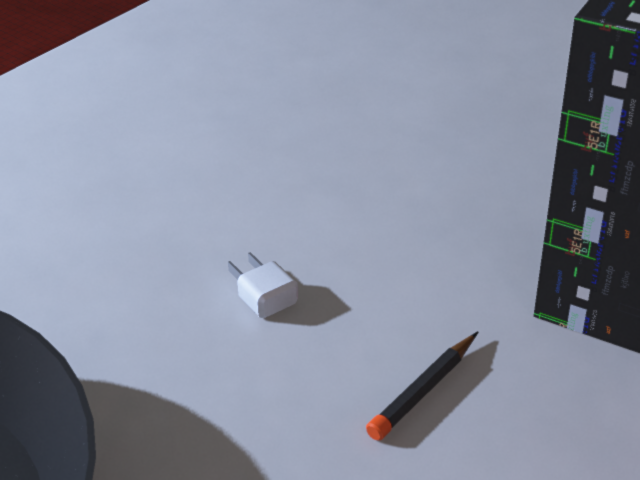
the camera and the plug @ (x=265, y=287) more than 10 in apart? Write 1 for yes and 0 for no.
1
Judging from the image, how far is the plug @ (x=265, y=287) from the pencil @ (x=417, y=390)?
3.9 in
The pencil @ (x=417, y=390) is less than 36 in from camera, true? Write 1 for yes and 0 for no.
1
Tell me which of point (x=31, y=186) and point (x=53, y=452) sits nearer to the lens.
point (x=53, y=452)
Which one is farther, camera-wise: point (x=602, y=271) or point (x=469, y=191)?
point (x=469, y=191)
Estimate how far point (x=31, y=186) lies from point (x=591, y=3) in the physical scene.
14.1 in
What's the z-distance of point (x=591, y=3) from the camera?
19.2 in
